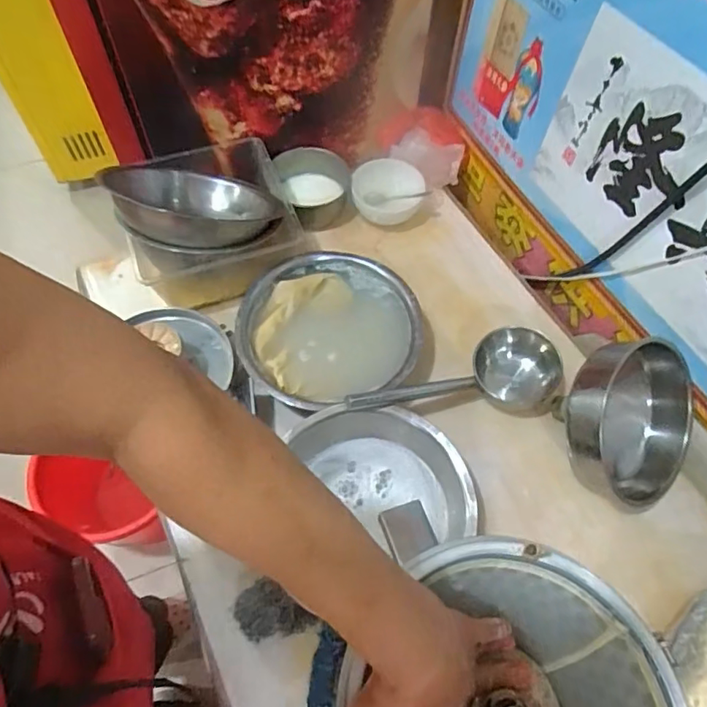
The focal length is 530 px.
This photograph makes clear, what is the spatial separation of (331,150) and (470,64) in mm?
344

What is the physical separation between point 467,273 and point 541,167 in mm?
249

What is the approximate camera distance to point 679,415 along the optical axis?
2.757ft

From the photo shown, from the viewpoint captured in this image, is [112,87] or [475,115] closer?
[112,87]

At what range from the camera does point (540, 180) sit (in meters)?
1.017

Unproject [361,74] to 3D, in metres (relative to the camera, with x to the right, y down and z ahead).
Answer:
(0.017, -0.566, 1.068)

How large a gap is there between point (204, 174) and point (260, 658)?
2.893 ft

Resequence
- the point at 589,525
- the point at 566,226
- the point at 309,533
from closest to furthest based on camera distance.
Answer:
the point at 309,533 → the point at 589,525 → the point at 566,226

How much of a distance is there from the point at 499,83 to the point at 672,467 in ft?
2.538

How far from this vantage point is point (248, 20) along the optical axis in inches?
34.95

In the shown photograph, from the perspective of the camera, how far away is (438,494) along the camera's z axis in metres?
0.837

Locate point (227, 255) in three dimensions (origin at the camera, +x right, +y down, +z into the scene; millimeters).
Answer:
(-214, -167, 896)

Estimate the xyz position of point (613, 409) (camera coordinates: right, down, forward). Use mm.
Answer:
(437, 94, 888)

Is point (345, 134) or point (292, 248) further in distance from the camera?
point (345, 134)

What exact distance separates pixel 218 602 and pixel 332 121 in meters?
0.940

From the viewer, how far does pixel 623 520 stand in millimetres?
853

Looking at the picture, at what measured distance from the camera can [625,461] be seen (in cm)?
89.3

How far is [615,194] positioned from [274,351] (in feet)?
2.038

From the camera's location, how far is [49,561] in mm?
426

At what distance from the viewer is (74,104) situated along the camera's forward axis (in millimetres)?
1580

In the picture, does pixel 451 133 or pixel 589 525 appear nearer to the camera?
pixel 589 525

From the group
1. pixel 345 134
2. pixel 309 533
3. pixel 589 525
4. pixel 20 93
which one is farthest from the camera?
pixel 20 93

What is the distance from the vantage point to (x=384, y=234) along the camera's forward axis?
1.152 meters
